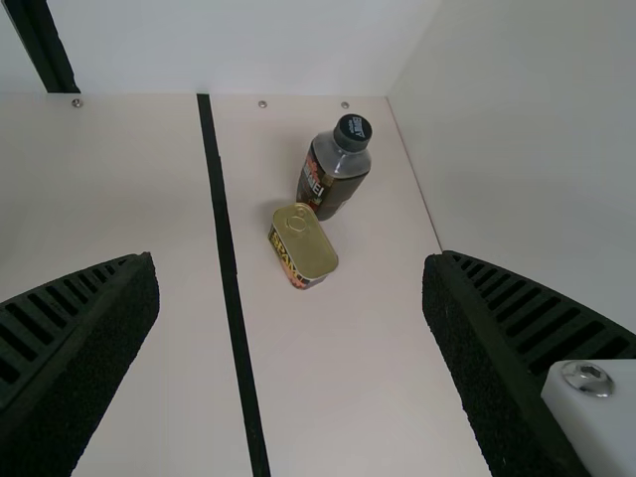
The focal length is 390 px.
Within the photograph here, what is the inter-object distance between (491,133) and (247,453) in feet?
1.521

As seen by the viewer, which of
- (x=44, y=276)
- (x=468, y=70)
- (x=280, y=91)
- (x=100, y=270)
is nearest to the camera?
(x=100, y=270)

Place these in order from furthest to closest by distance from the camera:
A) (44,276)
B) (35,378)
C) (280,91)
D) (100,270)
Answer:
1. (280,91)
2. (44,276)
3. (100,270)
4. (35,378)

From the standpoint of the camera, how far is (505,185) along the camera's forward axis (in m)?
0.470

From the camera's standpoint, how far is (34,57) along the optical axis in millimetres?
475

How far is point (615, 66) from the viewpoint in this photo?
1.122ft

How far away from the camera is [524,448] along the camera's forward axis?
61 mm

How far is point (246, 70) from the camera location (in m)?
0.568

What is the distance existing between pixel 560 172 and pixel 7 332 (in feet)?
1.510

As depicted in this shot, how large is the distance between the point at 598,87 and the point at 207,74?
0.474 m

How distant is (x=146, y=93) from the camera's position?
56.3 centimetres

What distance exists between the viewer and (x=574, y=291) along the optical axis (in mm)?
401

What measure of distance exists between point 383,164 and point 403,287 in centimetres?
20.4

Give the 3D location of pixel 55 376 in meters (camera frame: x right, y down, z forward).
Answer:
(-0.046, 0.024, 0.068)

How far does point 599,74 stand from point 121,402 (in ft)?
1.844

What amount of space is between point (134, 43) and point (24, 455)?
0.544 m

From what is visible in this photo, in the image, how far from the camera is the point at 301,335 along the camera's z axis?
47.5 cm

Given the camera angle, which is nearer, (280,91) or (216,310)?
(216,310)

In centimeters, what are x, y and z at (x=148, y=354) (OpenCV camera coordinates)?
(-18.5, 12.7, 42.2)

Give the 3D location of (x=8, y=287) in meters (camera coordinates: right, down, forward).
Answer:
(-0.333, 0.054, 0.415)

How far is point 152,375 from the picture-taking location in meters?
0.415

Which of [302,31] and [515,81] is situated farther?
[302,31]

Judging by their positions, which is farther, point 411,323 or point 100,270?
point 411,323
